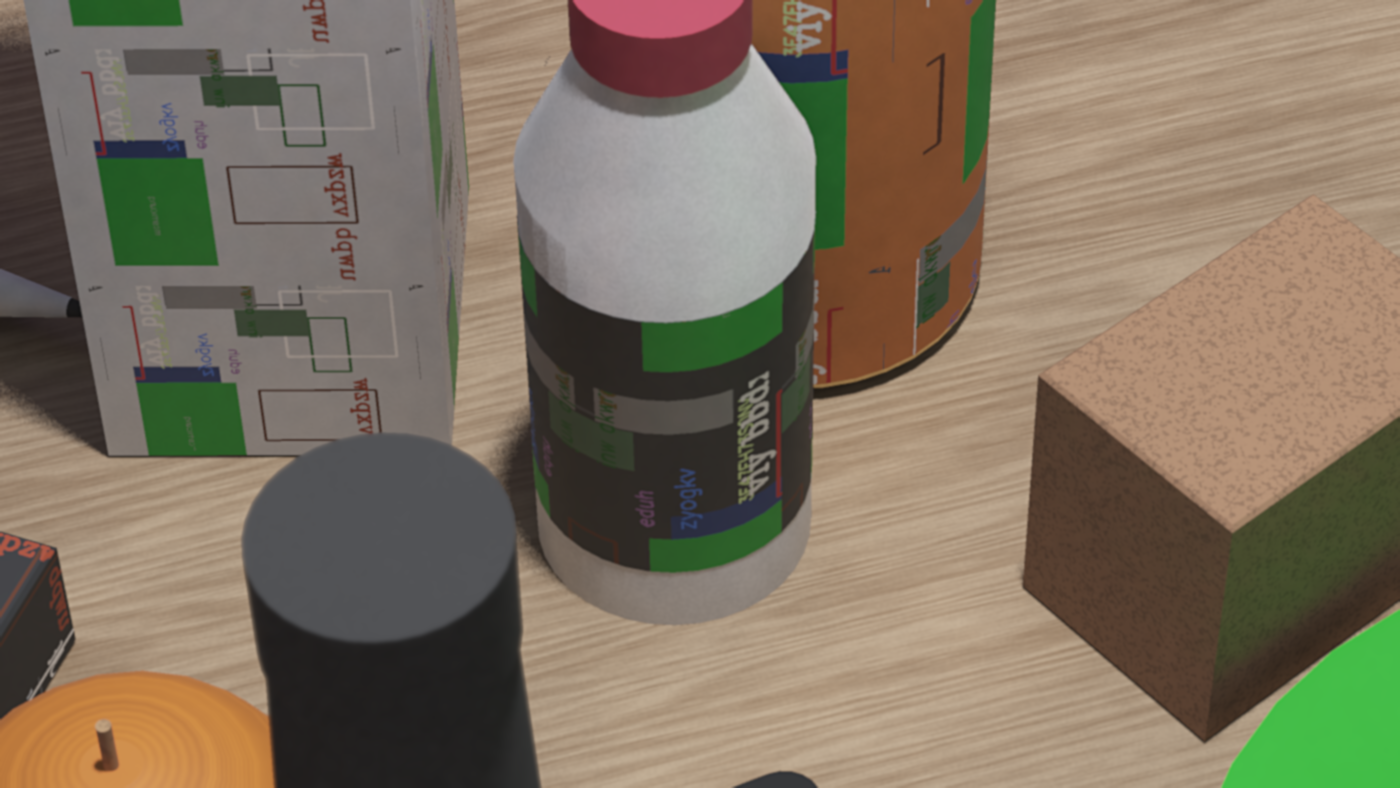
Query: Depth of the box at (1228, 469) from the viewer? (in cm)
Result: 66.6
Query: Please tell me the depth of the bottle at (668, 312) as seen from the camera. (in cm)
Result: 65.9
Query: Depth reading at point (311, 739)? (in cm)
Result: 44.0
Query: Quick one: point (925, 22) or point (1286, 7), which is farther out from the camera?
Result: point (1286, 7)
